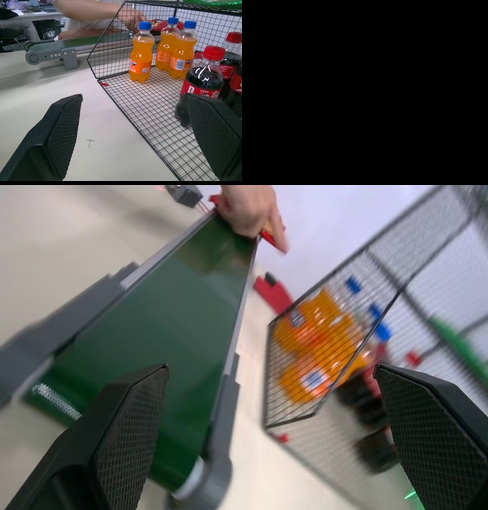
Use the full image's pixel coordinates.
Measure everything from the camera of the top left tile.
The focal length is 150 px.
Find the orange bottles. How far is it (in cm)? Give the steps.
Pixel: (166, 49)
Edges: (159, 69), (175, 17)
Size in pixels = √((175 − 159)² + (69 − 17)²) = 54 px
Actual size ≈ 16.5 cm
Depth = focal length × actual size / size in pixels = 150 × 16.5 / 54 = 45.8 cm
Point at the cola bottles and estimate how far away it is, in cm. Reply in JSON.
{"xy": [200, 82], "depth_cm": 27.4}
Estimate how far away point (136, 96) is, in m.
0.381
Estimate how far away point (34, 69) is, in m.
0.487
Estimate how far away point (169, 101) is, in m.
0.371
